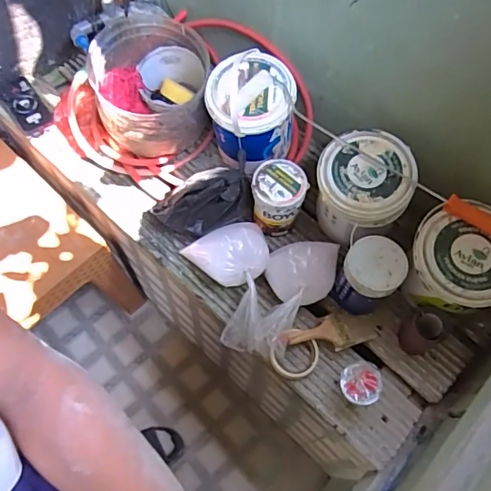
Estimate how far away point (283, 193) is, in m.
0.958
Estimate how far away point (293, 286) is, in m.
0.897
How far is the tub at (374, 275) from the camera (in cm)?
92.5
